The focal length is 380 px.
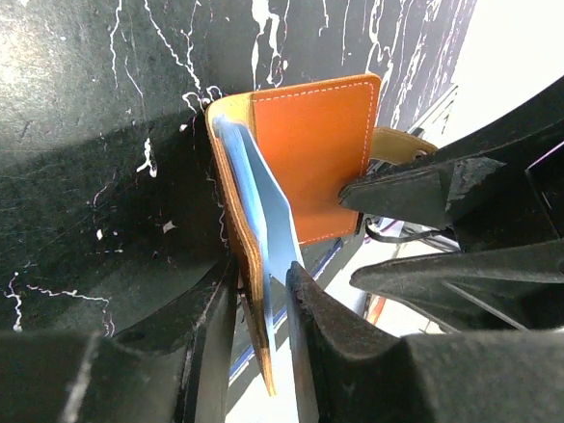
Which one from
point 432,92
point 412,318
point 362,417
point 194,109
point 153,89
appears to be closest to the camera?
point 362,417

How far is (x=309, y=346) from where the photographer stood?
0.239 feet

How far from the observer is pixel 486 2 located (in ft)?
1.890

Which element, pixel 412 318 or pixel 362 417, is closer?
pixel 362 417

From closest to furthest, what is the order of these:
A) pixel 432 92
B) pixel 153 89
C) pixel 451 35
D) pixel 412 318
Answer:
pixel 153 89 < pixel 451 35 < pixel 432 92 < pixel 412 318

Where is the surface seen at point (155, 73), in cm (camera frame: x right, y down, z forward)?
(-4.2, -4.6, 12.4)

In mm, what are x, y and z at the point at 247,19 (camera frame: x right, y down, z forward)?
(-14, -78, 153)

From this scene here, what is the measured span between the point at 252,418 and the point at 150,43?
387mm

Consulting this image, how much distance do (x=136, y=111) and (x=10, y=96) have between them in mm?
39

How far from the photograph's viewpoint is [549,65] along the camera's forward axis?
583 mm

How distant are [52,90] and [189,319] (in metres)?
0.071

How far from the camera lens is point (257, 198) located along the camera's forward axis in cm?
12.8

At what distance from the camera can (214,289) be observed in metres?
0.106

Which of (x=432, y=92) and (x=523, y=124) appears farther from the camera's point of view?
(x=432, y=92)

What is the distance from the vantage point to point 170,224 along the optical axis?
0.526 feet

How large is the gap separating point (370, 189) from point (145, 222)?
109 millimetres

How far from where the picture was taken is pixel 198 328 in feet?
0.259

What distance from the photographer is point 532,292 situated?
168 mm

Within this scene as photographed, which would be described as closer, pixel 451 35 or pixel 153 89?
pixel 153 89

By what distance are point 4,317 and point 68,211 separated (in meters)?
0.037

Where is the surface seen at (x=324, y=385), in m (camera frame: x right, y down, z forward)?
(0.006, 0.025, 0.054)

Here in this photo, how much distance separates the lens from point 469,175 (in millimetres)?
189

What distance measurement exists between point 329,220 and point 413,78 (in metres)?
0.268
